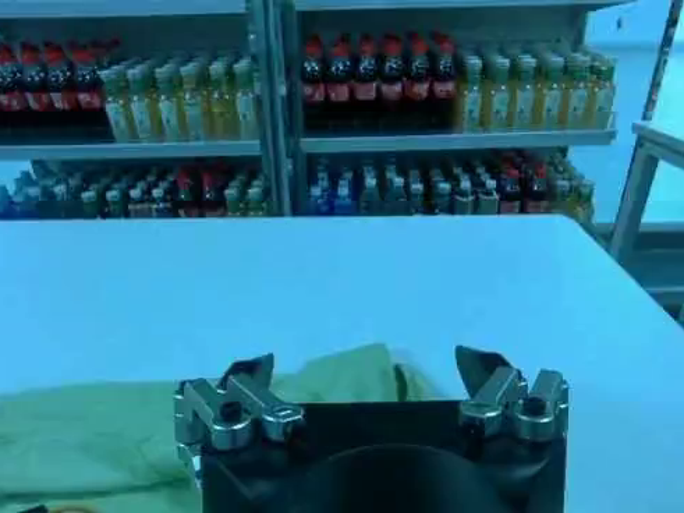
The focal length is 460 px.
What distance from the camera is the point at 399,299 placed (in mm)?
467

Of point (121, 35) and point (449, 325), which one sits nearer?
point (449, 325)

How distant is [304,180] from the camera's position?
1.36 metres

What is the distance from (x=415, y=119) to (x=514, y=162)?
1.245ft

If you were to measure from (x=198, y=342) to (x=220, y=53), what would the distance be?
128.8 centimetres

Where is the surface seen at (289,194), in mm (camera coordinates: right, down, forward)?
(-148, -173, 1307)

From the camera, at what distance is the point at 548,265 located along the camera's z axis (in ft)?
1.72

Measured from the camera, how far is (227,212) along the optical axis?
1.42 meters

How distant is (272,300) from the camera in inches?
18.55

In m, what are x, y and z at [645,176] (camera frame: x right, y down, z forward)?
(0.773, -0.204, 1.145)

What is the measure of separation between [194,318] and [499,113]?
111.4 centimetres

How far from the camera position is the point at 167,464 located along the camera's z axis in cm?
29.4

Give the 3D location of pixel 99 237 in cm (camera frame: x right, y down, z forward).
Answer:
(-31.9, -2.5, 61.6)

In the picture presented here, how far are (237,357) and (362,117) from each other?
105.1 cm

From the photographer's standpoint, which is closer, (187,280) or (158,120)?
(187,280)

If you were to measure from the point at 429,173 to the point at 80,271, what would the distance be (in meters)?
1.15

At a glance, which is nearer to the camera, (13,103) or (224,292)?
(224,292)

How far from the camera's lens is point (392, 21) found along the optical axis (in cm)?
144.6

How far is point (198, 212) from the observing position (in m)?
1.42

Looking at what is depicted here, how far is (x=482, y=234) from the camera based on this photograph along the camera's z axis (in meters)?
0.59

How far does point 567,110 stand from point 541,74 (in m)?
0.13
